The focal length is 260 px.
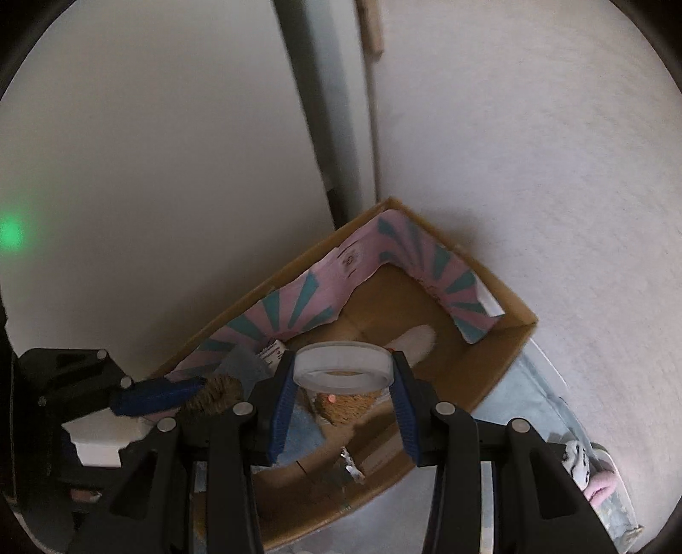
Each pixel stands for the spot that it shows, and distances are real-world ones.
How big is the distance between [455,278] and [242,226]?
0.189m

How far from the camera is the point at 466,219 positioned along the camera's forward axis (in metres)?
0.186

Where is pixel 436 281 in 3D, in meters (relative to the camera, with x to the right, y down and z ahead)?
(0.083, -0.002, 0.222)

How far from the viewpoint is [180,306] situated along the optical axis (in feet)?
0.729

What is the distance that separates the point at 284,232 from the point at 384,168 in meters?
0.119

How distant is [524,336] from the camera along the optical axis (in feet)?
0.492

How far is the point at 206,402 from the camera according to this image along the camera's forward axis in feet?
0.371

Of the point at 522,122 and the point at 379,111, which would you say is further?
the point at 379,111

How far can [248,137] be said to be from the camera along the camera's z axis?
16.4 centimetres

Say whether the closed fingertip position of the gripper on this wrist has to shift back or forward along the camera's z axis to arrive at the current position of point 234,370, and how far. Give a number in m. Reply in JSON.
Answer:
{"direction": "forward", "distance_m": 0.073}

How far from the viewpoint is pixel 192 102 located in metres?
0.115

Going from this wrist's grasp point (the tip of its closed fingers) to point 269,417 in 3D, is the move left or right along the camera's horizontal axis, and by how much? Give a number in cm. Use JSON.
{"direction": "left", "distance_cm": 2.5}

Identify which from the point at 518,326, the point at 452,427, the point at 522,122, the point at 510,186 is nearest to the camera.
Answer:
the point at 452,427

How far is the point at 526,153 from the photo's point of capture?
105mm

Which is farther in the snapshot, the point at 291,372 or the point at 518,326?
the point at 518,326

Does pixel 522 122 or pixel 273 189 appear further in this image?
pixel 273 189

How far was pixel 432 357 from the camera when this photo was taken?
0.235 meters

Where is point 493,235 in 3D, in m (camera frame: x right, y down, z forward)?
(0.115, -0.037, 0.173)

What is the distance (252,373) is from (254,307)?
0.057m

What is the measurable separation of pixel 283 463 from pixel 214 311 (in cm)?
17.6

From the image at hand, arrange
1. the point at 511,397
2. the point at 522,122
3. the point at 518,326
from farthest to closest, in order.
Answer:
1. the point at 511,397
2. the point at 518,326
3. the point at 522,122

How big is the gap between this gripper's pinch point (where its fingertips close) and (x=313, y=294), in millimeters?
120

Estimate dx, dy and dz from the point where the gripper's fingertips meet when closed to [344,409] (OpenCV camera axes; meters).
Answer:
(0.000, 0.068, 0.071)

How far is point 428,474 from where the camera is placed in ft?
0.654

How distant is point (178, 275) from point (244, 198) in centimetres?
9.0

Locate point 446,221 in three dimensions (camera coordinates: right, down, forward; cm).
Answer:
(8.9, -5.4, 20.7)

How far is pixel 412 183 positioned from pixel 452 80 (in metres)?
0.105
